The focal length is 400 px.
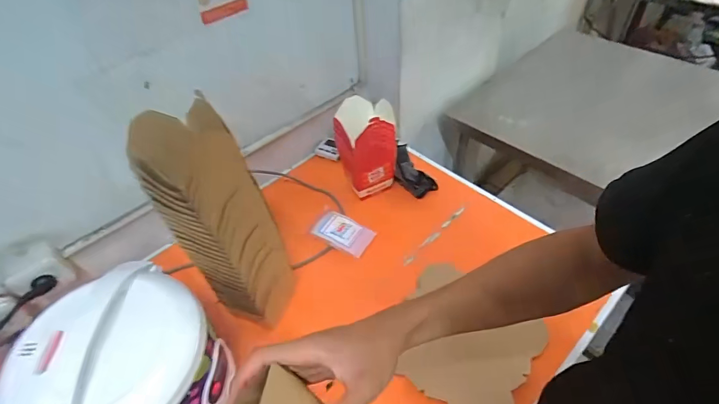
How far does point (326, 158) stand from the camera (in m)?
1.064

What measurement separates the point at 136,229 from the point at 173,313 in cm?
38.2

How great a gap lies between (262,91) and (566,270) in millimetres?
784

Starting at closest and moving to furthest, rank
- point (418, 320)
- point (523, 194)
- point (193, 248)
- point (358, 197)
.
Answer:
1. point (418, 320)
2. point (193, 248)
3. point (358, 197)
4. point (523, 194)

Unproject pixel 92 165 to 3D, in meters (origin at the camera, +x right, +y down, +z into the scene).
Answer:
(-0.487, -0.067, 0.719)

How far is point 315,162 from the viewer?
105.1 cm

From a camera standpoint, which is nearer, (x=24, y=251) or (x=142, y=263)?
(x=142, y=263)

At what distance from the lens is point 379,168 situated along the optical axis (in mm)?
920

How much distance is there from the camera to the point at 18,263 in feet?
2.199

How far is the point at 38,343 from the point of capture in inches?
19.90

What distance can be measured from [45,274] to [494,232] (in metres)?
0.884

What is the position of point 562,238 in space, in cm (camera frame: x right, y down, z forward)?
(23.2, 4.2, 45.1)

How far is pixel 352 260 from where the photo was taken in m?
0.882

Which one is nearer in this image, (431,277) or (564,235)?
(564,235)

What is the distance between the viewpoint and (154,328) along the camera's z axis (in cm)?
50.6

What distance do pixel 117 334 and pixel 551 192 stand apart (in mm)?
1825

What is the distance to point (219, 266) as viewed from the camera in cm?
57.7

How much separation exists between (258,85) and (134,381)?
26.87 inches

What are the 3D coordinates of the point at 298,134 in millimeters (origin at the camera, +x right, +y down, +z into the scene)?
(-170, -186, 1094)

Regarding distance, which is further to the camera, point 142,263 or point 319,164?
point 319,164

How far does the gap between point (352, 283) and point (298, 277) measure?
12.2 centimetres

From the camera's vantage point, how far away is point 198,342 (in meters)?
0.528

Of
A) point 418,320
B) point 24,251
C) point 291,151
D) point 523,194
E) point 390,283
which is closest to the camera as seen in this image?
point 418,320
